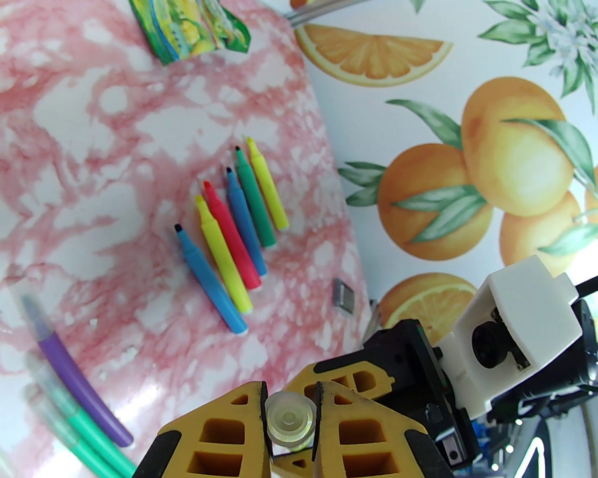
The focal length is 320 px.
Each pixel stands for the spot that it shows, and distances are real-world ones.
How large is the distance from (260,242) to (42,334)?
253 mm

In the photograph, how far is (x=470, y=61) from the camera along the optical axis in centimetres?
49.3

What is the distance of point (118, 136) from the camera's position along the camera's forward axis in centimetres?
20.6

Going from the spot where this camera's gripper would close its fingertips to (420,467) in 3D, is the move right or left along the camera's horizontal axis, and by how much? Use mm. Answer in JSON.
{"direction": "right", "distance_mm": 31}

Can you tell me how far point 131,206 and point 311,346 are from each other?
0.314 meters

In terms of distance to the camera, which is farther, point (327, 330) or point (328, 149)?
point (328, 149)

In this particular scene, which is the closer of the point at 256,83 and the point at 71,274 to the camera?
the point at 71,274

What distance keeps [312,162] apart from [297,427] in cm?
48.7

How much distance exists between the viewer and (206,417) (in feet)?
0.219

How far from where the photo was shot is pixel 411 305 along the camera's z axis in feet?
2.423

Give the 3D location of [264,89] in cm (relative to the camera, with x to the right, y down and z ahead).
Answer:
(-3.7, -21.7, 41.8)

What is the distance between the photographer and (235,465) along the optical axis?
57 millimetres

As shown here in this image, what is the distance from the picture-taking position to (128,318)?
19.8 centimetres

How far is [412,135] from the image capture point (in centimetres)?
60.9

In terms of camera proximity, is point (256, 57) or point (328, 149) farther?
point (328, 149)

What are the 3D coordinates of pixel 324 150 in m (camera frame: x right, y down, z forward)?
(0.066, -0.174, 0.591)

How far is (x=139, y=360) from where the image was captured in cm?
19.8

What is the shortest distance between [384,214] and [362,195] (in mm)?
66

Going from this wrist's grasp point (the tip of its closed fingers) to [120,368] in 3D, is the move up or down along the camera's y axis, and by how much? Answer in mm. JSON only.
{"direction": "down", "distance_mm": 43}

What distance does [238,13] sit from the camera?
38.2cm

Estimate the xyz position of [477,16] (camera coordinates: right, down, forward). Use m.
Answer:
(0.403, -0.483, 0.440)

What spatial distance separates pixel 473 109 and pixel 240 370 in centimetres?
63.6

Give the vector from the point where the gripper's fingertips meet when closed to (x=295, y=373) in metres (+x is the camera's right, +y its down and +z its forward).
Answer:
(0.013, 0.124, 0.290)

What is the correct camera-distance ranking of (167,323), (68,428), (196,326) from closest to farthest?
(68,428) < (167,323) < (196,326)

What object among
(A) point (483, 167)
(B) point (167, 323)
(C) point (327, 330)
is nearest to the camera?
(B) point (167, 323)

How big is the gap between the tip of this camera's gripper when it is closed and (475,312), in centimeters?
7.7
